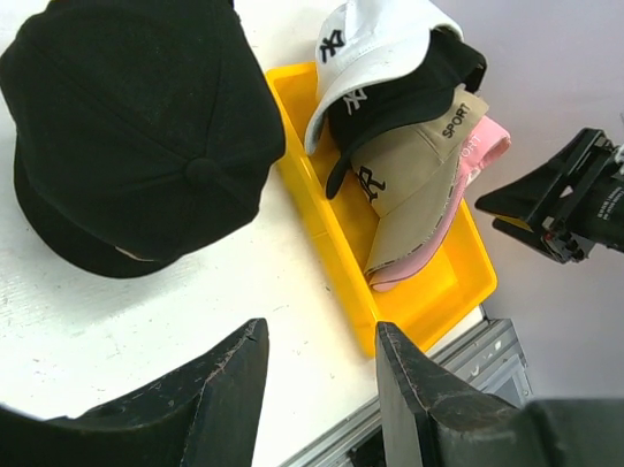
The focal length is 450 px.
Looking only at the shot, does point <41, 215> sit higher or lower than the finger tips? In the shot, point <41, 215> appears higher than the finger tips.
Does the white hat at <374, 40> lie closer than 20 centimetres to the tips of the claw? Nope
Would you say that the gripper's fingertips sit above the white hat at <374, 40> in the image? Nope.
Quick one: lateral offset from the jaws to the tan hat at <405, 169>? Should be 8.0 centimetres to the right.
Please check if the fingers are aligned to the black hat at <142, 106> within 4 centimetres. Nope
